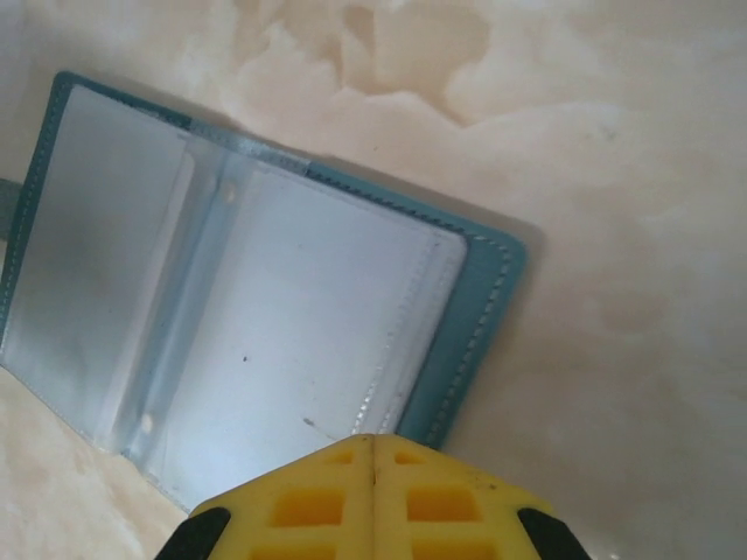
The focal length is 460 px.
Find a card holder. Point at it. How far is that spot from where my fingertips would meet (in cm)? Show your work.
Where the fingertips would meet: pixel (376, 458), depth: about 9.3 cm
Card holder: pixel (224, 306), depth: about 12.3 cm
Ahead = object depth - fingertip depth = 12.3 - 9.3 = 3.0 cm
Right of the fingertips: about -4.1 cm
Down from the fingertips: about -3.0 cm
Straight-line distance = sqrt(ahead^2 + right^2 + down^2) = sqrt(3.0^2 + (-4.1)^2 + (-3.0)^2) = 5.9 cm
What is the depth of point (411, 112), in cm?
11.1
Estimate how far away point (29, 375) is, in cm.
15.0
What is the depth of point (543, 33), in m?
0.100
